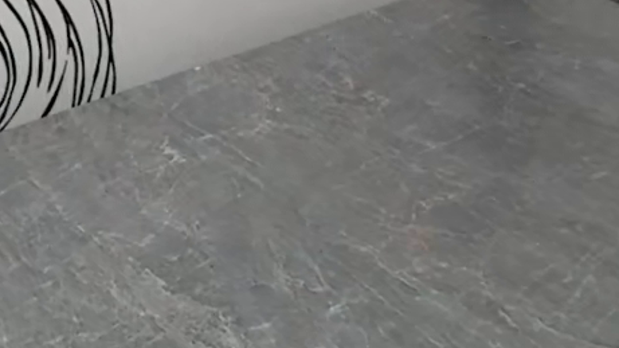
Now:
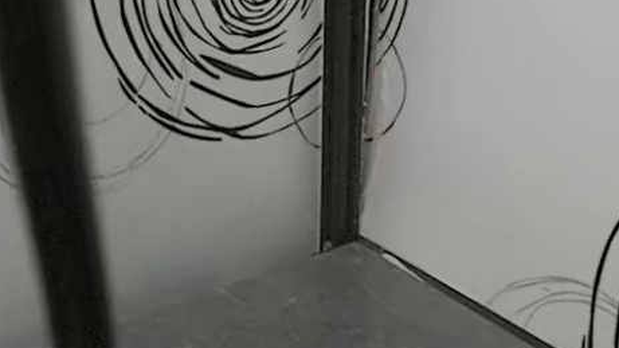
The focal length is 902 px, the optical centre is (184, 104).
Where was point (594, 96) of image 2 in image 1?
out of view
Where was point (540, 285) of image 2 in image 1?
out of view
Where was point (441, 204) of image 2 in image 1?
out of view
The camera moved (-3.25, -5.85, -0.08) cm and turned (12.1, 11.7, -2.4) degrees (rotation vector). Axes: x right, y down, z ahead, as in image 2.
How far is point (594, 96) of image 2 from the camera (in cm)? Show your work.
Match in image 1: out of view, so can't triangulate
Estimated depth ≈ 69.4 cm
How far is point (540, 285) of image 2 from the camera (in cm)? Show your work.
Match in image 1: out of view, so can't triangulate
Estimated depth ≈ 75.7 cm
